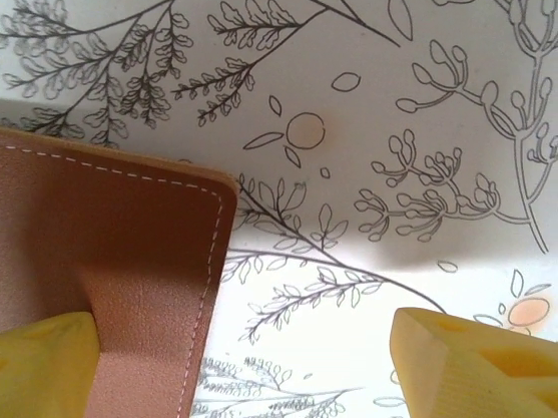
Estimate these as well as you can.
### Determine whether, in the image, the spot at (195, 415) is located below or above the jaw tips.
below

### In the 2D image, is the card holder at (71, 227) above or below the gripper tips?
above

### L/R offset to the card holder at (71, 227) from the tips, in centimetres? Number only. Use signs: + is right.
-3.9

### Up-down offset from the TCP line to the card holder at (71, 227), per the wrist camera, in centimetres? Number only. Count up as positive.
2.5

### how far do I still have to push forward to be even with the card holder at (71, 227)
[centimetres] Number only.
0.5

